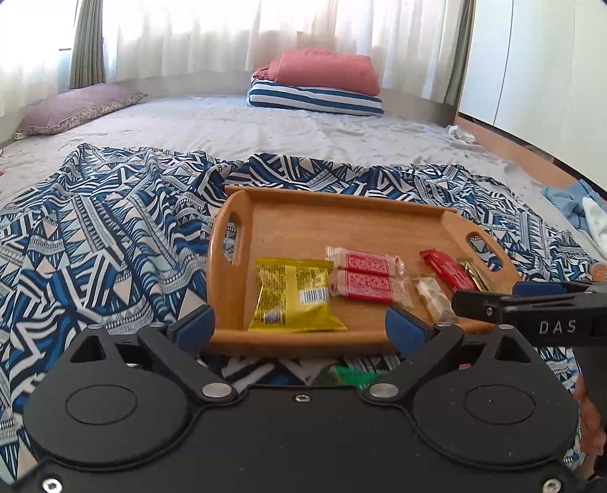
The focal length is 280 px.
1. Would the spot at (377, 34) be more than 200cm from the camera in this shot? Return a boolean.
false
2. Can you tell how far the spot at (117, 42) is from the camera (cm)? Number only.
104.9
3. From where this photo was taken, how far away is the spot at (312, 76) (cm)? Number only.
114.7
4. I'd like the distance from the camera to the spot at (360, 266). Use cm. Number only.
29.3
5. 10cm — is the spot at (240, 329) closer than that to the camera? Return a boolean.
false
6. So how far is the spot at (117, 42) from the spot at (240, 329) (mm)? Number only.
1809
